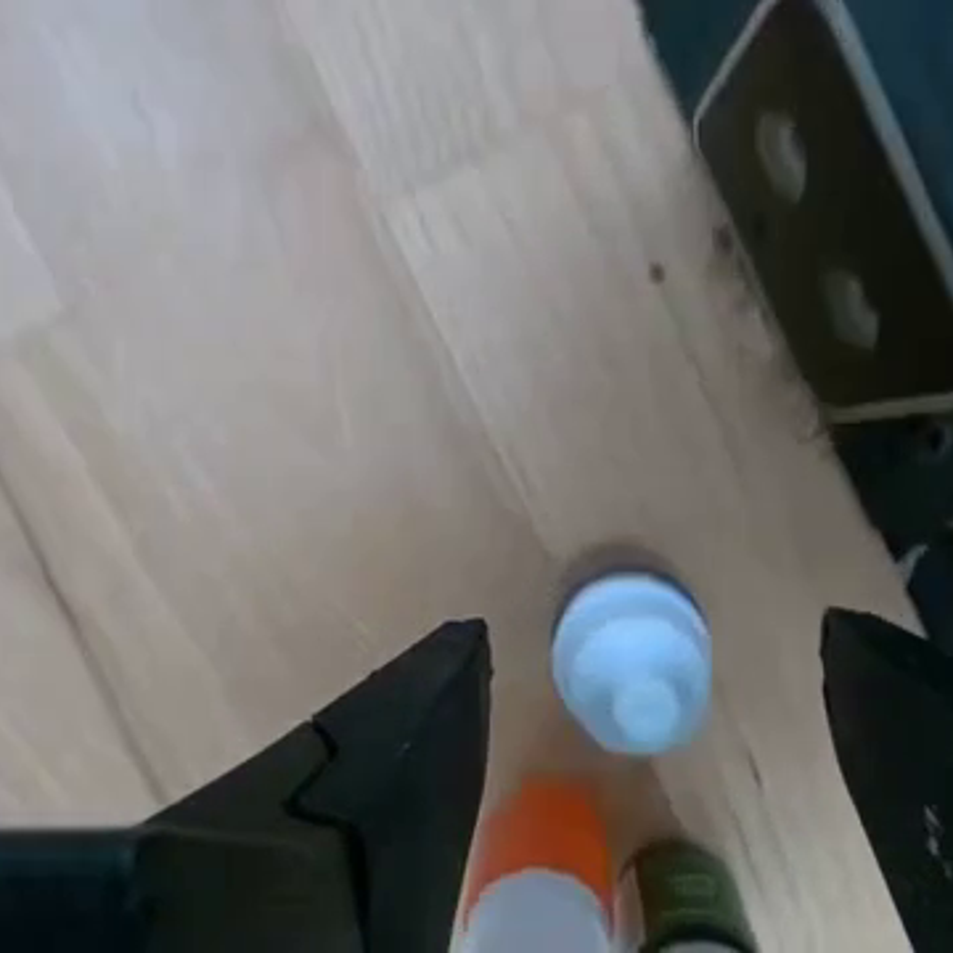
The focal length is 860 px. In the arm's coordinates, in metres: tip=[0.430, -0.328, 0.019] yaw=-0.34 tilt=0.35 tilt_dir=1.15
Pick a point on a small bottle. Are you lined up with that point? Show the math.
Small bottle: at (538, 898)
Going straight down, the gripper lands at: (649, 635)
Error right in the picture ≈ -0.014 m
Error up in the picture ≈ -0.028 m
Picture right, in the arm's axes = (cos(yaw), sin(yaw)) = (cos(-0.34), sin(-0.34)) = (0.943, -0.333)
Picture up, in the arm's axes = (-sin(yaw), cos(yaw)) = (0.333, 0.943)
Move = error right × picture right + error up × picture up = -0.014 × (0.943, -0.333) + (-0.028) × (0.333, 0.943) = (-0.023, -0.022) m
Goal = tip + move = (0.430, -0.328) + (-0.023, -0.022) = (0.407, -0.350) m
Distance to move = √((-0.023)² + (-0.022)²) = 0.032 m
Lined up (within 0.02 m)? 0.032 ≥ 0.02, so no
